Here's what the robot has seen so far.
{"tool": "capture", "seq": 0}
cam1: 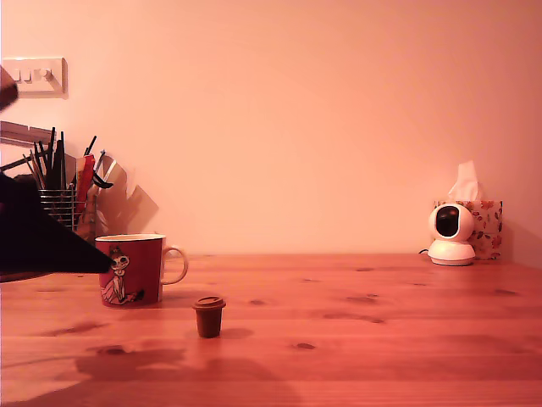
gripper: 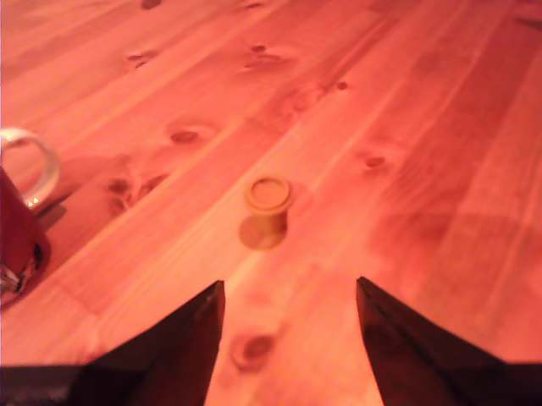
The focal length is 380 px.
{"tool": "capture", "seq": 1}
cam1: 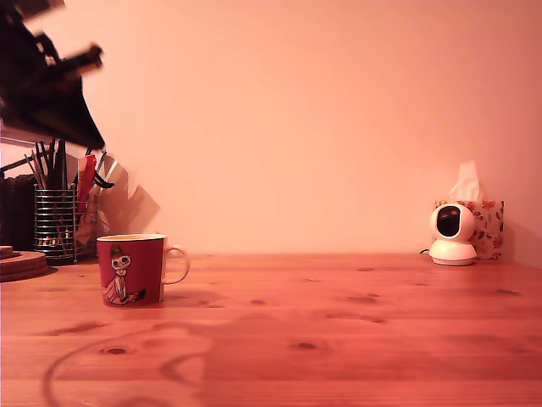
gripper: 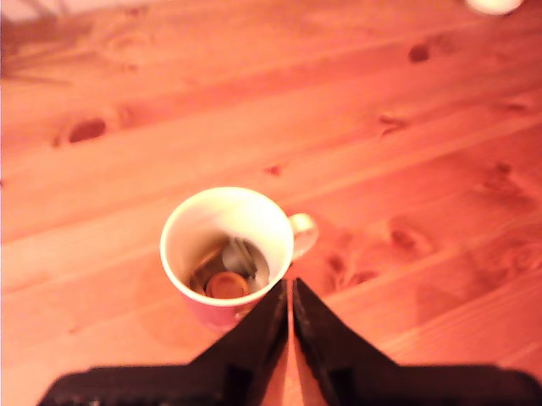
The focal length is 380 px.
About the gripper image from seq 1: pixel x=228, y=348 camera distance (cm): 8.3
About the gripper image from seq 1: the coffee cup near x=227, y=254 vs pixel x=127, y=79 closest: coffee cup near x=227, y=254
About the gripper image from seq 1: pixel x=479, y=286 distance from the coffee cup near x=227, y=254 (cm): 22.7
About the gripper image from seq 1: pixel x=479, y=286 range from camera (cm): 34.4
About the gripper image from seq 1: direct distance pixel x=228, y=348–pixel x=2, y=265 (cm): 32.8
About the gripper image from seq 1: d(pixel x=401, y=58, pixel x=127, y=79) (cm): 37.5
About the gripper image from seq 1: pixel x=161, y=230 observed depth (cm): 35.6
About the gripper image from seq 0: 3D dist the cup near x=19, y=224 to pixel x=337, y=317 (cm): 18.1
